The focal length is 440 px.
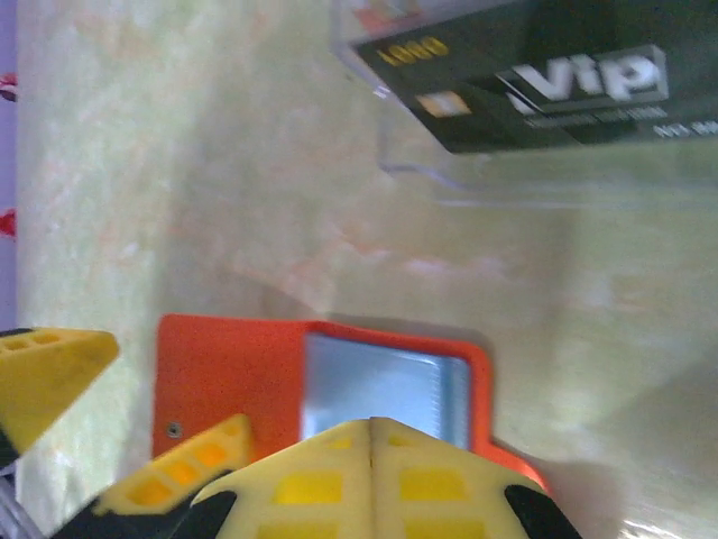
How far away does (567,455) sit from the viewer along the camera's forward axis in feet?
0.391

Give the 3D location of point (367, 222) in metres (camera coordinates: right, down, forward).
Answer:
(0.002, -0.018, 0.165)

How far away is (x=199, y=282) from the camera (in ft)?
0.786

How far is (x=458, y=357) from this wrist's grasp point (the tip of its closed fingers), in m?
0.054

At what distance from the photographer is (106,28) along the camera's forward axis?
1.074 feet

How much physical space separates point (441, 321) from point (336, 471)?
8.2 centimetres

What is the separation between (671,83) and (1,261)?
0.693m

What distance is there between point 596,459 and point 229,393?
0.443ft

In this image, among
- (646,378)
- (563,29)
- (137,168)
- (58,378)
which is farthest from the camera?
(137,168)

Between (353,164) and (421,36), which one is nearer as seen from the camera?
(421,36)

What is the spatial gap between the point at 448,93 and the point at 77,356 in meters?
0.208

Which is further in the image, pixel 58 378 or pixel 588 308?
pixel 58 378

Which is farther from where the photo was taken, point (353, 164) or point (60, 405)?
point (60, 405)

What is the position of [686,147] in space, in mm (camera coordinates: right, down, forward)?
(77, -29, 103)

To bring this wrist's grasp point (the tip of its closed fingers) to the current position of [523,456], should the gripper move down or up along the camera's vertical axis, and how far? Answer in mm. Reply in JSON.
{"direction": "down", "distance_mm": 18}

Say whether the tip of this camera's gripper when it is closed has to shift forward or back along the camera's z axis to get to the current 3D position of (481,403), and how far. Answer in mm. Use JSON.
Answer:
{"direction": "forward", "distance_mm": 41}

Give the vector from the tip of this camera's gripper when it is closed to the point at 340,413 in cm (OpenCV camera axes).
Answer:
(-1.0, 1.6, 6.7)

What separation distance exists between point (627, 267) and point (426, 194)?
64 millimetres

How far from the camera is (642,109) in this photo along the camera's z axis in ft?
0.308

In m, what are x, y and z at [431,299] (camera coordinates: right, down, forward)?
(0.023, 0.010, 0.147)

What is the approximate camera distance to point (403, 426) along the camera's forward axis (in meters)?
0.086

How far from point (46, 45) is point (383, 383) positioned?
489 millimetres

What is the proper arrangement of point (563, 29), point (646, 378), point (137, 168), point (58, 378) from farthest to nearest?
point (137, 168) > point (58, 378) > point (646, 378) > point (563, 29)

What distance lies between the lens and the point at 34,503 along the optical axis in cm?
44.2

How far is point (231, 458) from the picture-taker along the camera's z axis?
5.93 inches

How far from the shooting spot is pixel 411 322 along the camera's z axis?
0.499 ft

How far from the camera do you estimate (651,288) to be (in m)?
0.107
